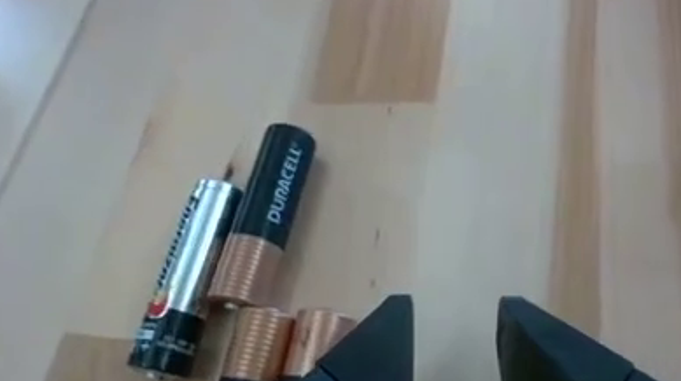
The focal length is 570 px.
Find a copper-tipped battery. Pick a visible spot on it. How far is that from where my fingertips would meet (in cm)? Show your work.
Where the fingertips would meet: at (456, 331), depth ~ 11.0 cm
Copper-tipped battery: at (245, 275), depth ~ 13.1 cm
Forward = object depth - fingertip depth = 13.1 - 11.0 = 2.1 cm
Right of the fingertips ~ -4.7 cm
Down from the fingertips ~ -0.9 cm
Straight-line distance = sqrt(forward**2 + right**2 + down**2) = sqrt(2.1**2 + (-4.7)**2 + (-0.9)**2) = 5.2 cm
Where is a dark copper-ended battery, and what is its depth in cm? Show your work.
Location: (256, 350)
Opposite edges: (224, 364), (276, 379)
Span in pixels = sqrt((276 - 224)**2 + (379 - 364)**2) = 54 px
Physical span ~ 1.2 cm
Distance from the camera = focal length * physical span / span in pixels = 570 * 1.2 / 54 = 12.7 cm
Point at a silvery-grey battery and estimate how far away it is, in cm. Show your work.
Location: (167, 339)
Opposite edges: (156, 376), (220, 182)
Span in pixels = sqrt((220 - 156)**2 + (376 - 182)**2) = 204 px
Physical span ~ 4.8 cm
Distance from the camera = focal length * physical span / span in pixels = 570 * 4.8 / 204 = 13.4 cm
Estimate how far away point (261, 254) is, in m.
0.13
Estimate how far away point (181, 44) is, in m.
0.19
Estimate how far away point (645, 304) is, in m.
0.12
